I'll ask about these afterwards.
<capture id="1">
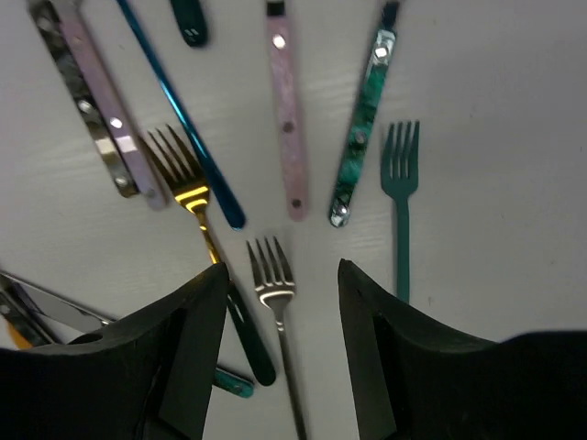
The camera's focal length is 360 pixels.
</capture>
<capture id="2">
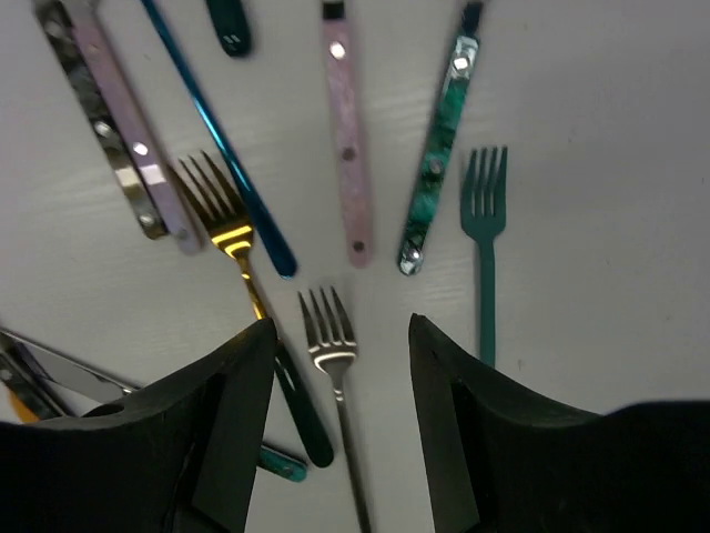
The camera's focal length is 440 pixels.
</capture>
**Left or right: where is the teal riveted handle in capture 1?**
left

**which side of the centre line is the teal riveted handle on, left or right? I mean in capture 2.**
left

